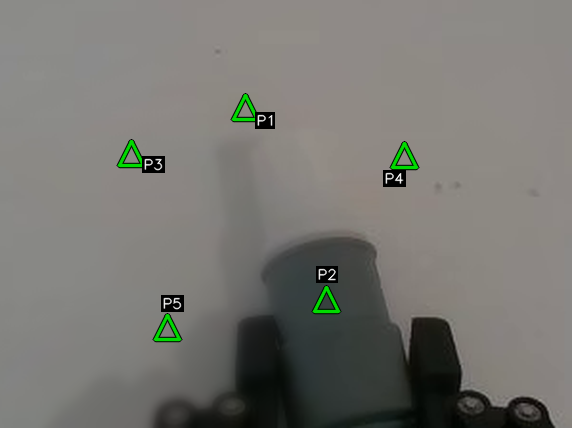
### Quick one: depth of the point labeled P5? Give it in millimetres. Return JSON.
{"answer_mm": 177}

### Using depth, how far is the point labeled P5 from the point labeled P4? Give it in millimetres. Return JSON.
{"answer_mm": 80}

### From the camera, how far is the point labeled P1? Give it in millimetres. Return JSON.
{"answer_mm": 205}

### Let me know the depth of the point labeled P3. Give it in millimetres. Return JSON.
{"answer_mm": 193}

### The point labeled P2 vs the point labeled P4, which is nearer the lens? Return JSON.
{"answer": "point labeled P2"}

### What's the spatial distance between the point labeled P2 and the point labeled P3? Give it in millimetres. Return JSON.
{"answer_mm": 65}

